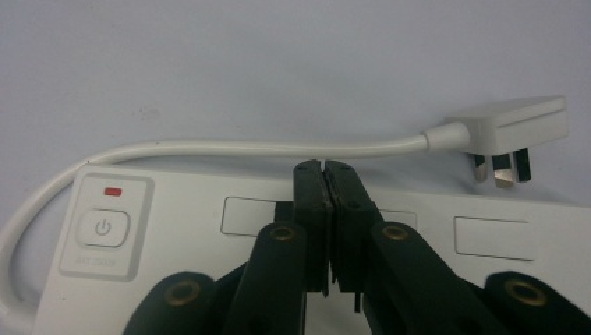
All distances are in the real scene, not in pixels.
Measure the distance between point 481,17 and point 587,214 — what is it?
11.4cm

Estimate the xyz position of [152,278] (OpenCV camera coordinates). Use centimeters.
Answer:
(-5.2, 4.1, 11.1)

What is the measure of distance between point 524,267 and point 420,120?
2.99 inches

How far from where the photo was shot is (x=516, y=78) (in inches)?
6.18

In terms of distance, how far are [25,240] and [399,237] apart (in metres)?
0.163

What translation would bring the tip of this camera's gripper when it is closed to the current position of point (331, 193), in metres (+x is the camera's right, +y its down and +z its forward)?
(0.001, 0.001, -0.027)

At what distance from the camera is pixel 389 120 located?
152mm

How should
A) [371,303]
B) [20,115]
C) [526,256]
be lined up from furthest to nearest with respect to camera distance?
[20,115]
[526,256]
[371,303]

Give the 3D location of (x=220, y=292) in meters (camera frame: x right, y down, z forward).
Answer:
(-0.015, 0.025, 0.060)

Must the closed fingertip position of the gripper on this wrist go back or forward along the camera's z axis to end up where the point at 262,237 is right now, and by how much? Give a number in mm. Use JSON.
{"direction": "back", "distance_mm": 42}

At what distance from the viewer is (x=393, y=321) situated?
61mm

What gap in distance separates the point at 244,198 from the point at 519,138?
10.8 centimetres

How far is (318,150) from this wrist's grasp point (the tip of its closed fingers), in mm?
23

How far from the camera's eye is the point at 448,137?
12.6 centimetres

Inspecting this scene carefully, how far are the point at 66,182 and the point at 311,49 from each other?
0.451 feet

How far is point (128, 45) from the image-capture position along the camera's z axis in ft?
0.542

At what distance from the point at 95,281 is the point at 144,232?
0.024 metres

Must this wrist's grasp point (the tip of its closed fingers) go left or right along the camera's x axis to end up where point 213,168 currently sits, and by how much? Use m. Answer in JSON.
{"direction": "left", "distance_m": 0.048}

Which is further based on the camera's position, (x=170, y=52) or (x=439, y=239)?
(x=170, y=52)

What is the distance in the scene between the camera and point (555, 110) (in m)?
0.114

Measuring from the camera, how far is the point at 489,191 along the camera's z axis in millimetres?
142

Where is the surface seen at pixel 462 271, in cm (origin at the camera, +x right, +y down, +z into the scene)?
(6.1, 3.8, 11.1)

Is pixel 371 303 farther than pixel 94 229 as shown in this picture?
No

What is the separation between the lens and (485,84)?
6.16 inches

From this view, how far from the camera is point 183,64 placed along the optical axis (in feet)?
0.530

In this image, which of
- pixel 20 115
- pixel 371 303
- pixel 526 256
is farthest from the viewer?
pixel 20 115

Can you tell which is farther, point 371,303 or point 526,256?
point 526,256
